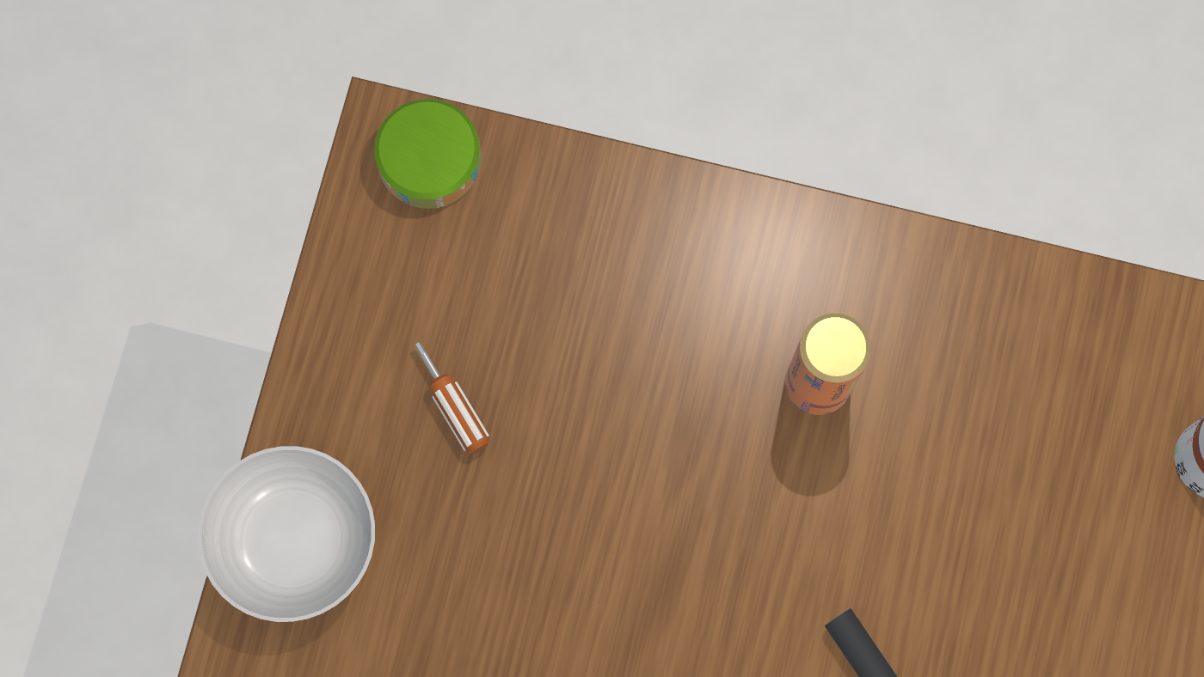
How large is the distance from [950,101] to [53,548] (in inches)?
43.81

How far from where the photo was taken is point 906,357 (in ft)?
5.79

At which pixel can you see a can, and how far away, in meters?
(427,153), 1.766 meters

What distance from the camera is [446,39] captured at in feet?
8.22

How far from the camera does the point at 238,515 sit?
5.659 feet

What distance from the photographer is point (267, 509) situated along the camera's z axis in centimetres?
173.1

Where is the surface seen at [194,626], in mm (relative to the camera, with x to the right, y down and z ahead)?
(-318, 225, 1714)

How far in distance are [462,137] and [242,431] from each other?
74.3cm

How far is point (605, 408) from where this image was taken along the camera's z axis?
1755 mm

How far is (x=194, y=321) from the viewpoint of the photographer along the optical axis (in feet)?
7.98

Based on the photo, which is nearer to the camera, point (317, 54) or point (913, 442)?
point (913, 442)

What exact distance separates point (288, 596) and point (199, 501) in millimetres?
704

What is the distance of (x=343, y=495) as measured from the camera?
5.651ft

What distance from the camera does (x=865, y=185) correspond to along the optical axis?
2471 mm

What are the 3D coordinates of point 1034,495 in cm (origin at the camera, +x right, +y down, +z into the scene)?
(34.3, 12.4, 174.2)

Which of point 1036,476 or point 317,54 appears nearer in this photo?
point 1036,476

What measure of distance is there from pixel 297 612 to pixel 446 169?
1.216ft

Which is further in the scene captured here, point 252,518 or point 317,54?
point 317,54
